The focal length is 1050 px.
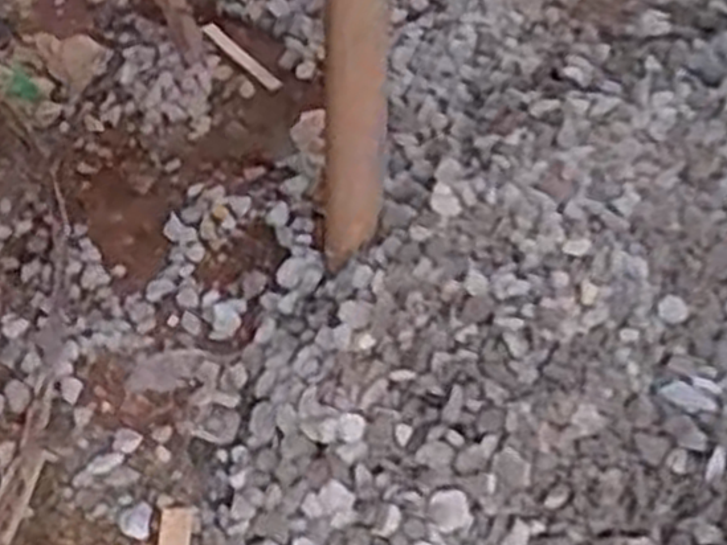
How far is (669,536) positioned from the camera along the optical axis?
3.222ft

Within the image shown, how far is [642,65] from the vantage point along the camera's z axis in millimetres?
1548

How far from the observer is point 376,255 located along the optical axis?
1321 mm

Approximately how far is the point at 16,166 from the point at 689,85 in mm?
1074

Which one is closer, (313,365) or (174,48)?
(313,365)

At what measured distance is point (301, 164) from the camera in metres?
1.596

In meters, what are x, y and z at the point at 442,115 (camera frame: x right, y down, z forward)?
(0.110, -0.223, 1.521)

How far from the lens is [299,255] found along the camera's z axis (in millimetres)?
1452

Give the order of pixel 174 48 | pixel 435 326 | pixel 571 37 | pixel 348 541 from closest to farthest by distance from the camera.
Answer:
pixel 348 541
pixel 435 326
pixel 571 37
pixel 174 48

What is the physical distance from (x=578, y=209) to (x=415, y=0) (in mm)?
743

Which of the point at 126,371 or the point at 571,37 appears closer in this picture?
the point at 126,371

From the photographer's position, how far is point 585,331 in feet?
3.864

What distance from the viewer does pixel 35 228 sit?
1.582 meters

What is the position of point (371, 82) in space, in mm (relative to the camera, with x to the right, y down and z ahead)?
(7, -212, 1183)

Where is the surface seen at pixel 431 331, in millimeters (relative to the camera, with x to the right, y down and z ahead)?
(74, 66, 1195)

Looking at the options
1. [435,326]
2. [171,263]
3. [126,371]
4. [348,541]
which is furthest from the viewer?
[171,263]

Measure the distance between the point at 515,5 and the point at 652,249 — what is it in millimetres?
715

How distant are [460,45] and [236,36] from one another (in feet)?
1.498

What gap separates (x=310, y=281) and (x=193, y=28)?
0.729m

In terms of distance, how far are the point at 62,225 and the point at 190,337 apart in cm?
33.1

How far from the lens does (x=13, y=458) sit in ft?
3.974

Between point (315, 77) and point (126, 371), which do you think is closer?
point (126, 371)

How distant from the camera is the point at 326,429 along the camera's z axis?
115.5 cm
